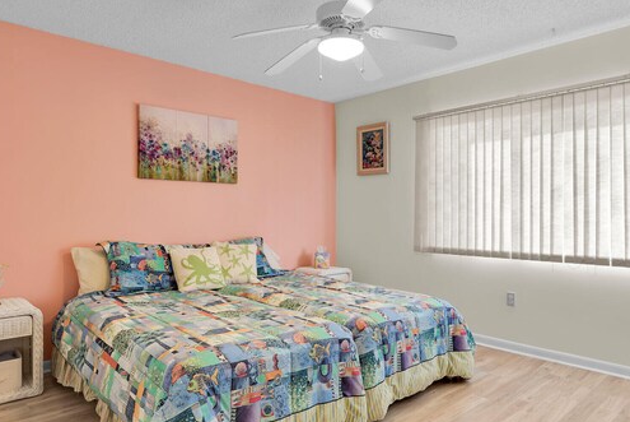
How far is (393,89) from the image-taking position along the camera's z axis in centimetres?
460

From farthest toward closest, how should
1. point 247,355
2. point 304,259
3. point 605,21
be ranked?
1. point 304,259
2. point 605,21
3. point 247,355

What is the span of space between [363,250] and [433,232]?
3.06ft

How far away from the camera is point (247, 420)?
76.9 inches

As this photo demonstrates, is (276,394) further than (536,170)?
No

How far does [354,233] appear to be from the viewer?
502 centimetres

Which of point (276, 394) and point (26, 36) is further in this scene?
point (26, 36)

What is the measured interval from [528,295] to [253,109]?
3.05 m

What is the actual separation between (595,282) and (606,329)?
1.12ft

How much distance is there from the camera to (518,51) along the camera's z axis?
357 centimetres

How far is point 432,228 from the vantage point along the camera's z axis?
4.24 metres

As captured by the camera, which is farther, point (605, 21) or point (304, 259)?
point (304, 259)

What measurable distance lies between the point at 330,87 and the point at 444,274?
2187 mm

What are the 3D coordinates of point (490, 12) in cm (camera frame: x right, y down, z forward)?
(113, -127, 288)

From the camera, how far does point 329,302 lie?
288 centimetres

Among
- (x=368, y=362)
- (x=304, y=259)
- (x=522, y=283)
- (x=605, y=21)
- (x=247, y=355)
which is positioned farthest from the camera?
(x=304, y=259)

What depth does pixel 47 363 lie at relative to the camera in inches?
128

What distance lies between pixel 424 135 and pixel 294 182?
4.77 ft

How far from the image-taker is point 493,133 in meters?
3.77

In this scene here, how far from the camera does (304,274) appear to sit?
4.11 metres

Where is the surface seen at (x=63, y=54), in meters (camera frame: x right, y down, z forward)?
(-1.84, -1.14, 3.43)

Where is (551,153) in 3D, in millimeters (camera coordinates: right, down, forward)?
(1830, -440, 3400)

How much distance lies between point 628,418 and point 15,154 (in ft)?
13.8
